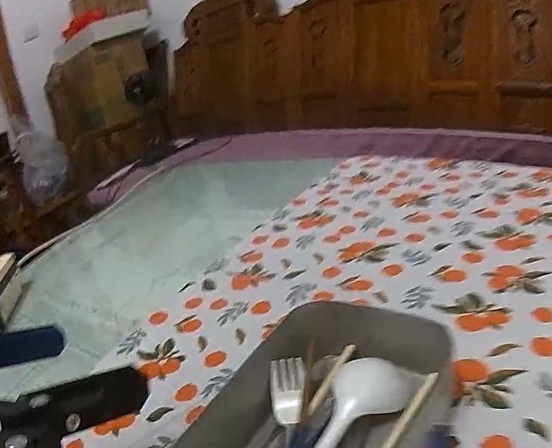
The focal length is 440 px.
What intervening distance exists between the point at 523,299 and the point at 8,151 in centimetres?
143.0

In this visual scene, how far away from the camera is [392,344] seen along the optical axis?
29.2cm

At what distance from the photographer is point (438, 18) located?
121.3 centimetres

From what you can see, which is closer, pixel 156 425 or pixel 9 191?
pixel 156 425

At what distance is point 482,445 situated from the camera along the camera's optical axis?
0.221 m

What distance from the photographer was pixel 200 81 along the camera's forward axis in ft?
6.303

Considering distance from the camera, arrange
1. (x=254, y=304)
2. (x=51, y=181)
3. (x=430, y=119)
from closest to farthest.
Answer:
1. (x=254, y=304)
2. (x=430, y=119)
3. (x=51, y=181)

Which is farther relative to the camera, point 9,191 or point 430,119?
point 9,191

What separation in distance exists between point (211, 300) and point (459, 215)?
302mm

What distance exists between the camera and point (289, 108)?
5.390 ft

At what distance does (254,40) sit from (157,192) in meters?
1.009

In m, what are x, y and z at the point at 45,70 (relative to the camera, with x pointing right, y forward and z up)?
(-1.223, 1.993, 0.862)

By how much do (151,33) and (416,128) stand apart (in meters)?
1.531

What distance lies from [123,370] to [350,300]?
266 millimetres

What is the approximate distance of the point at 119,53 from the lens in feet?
6.242

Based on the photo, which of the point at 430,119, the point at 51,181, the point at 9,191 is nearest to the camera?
the point at 430,119

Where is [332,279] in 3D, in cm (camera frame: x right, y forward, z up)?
(5.6, 43.7, -5.6)

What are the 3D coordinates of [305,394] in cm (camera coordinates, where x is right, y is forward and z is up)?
(1.8, 28.3, -11.5)

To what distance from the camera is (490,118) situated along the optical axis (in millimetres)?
1170

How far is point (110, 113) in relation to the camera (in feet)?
6.177

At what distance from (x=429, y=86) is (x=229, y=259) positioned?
3.342ft

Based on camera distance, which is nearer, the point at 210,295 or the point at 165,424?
the point at 165,424

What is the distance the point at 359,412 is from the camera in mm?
251
